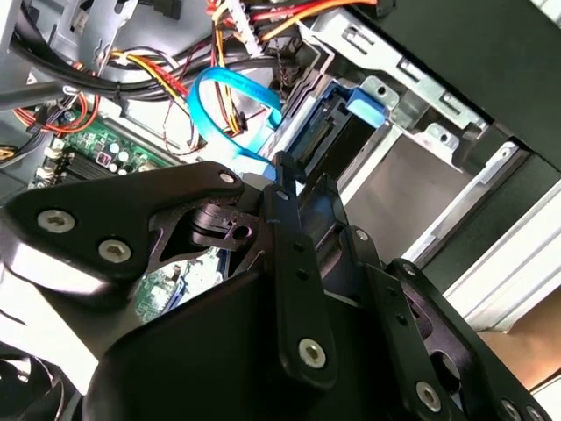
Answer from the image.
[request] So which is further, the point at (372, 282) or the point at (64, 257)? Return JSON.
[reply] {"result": "point at (372, 282)"}
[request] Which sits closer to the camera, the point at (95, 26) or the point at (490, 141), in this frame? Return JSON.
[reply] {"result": "point at (490, 141)"}
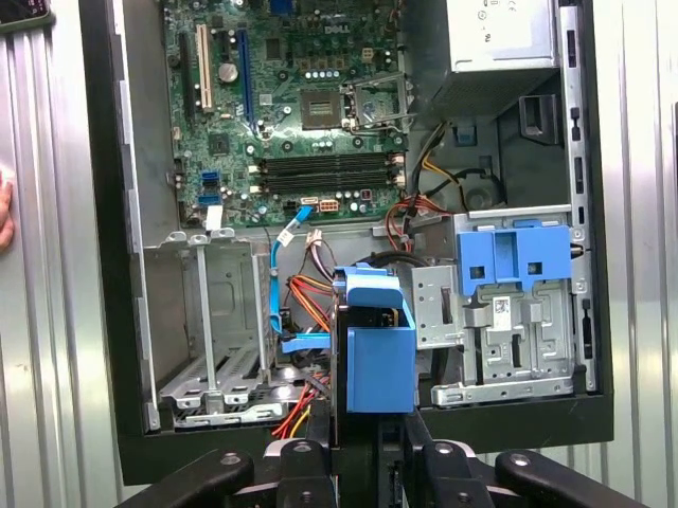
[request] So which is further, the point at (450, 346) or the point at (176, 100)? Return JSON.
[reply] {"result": "point at (176, 100)"}
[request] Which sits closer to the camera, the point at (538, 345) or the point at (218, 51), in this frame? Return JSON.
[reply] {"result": "point at (538, 345)"}
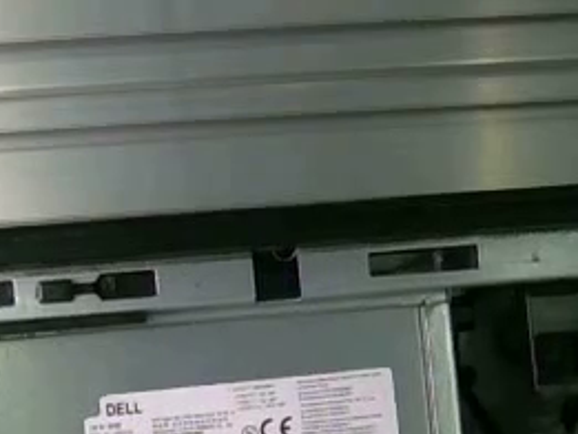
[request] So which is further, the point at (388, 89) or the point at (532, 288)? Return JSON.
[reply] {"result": "point at (388, 89)"}
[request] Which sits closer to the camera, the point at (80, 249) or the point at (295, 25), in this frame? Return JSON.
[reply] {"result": "point at (80, 249)"}
